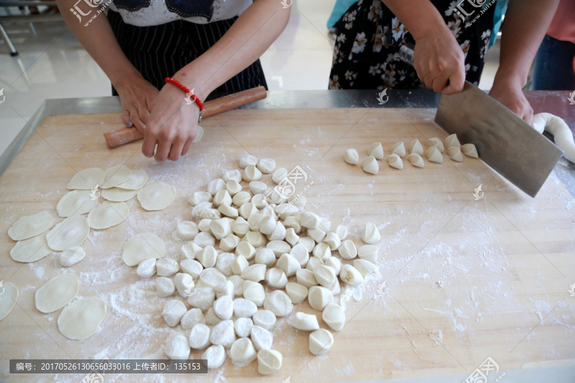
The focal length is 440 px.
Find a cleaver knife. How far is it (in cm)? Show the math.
Location: (496, 135)
Edge pixels: (399, 56), (547, 176)
Size in the image = √((547 - 399)² + (176 - 56)²) = 191 px
Real size ≈ 28.7 cm
Distance = focal length · real size / size in the image = 440 · 28.7 / 191 = 66.1 cm
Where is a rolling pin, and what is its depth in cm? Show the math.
Location: (207, 112)
Edge pixels: (107, 141), (265, 91)
Size in the image = √((265 - 107)² + (141 - 91)²) = 166 px
Real size ≈ 28.6 cm
Distance = focal length · real size / size in the image = 440 · 28.6 / 166 = 75.8 cm
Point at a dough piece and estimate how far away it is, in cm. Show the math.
Location: (82, 318)
Edge pixels: (61, 332), (105, 302)
Size in the image = √((105 - 61)² + (332 - 302)²) = 53 px
Real size ≈ 6.1 cm
Distance = focal length · real size / size in the image = 440 · 6.1 / 53 = 50.6 cm
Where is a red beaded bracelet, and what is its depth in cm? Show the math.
Location: (188, 96)
Edge pixels: (170, 77), (203, 114)
Size in the image = √((203 - 170)² + (114 - 77)²) = 50 px
Real size ≈ 7.1 cm
Distance = focal length · real size / size in the image = 440 · 7.1 / 50 = 62.5 cm
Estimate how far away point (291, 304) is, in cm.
52.5
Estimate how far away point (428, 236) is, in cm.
59.7
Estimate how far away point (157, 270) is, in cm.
54.7
